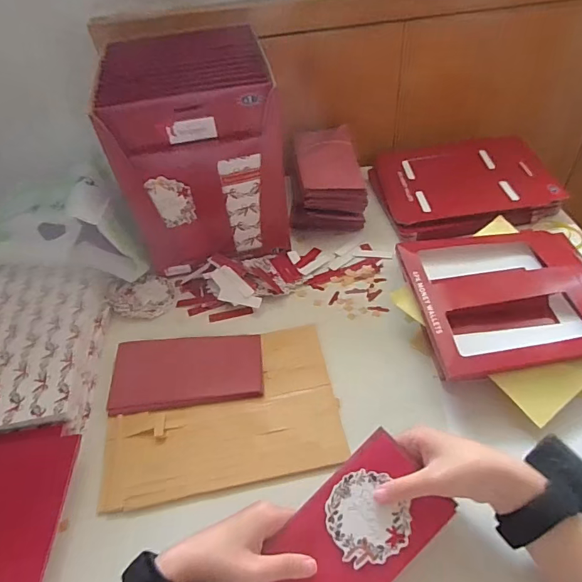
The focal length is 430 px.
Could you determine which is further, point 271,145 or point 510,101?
point 510,101

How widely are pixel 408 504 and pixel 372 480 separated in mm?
34

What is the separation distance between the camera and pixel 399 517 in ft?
1.113

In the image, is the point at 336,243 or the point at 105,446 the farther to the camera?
the point at 336,243

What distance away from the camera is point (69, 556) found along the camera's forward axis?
1.297 feet

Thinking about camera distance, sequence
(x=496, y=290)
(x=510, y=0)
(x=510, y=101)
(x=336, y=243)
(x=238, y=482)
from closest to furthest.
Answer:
(x=238, y=482) → (x=496, y=290) → (x=336, y=243) → (x=510, y=0) → (x=510, y=101)

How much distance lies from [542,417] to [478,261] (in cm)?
22.3

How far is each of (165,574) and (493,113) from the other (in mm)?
996

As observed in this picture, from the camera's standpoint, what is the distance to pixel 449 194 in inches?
27.13

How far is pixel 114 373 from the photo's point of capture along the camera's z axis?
528mm

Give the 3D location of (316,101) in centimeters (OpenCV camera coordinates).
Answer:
(4.6, -32.5, 79.6)

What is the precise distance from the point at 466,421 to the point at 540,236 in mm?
281

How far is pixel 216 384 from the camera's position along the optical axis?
51.5 cm

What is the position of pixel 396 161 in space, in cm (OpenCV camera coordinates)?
(18.7, -22.4, 78.6)

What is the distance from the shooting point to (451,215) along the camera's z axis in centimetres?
66.4

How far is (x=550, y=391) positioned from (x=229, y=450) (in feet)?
1.145

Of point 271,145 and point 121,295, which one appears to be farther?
point 121,295

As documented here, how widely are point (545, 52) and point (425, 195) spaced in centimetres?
42.0

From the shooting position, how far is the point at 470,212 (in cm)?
66.0

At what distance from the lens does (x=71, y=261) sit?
0.619 m

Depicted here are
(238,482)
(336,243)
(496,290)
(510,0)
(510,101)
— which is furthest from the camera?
(510,101)

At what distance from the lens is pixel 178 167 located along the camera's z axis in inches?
21.76

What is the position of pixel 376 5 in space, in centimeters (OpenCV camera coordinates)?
(13.7, -44.6, 73.3)
